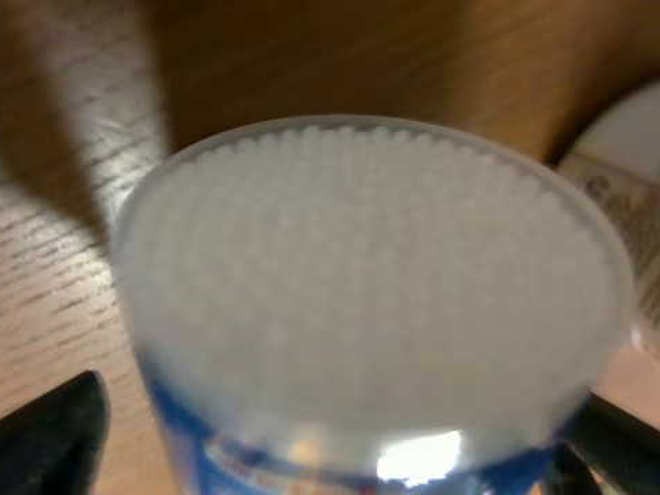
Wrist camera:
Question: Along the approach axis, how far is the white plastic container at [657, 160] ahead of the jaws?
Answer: 3.0 centimetres.

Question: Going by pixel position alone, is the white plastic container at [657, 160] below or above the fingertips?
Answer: Above.

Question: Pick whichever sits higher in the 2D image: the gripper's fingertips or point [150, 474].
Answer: The gripper's fingertips.

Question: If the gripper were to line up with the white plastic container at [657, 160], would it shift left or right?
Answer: Right.

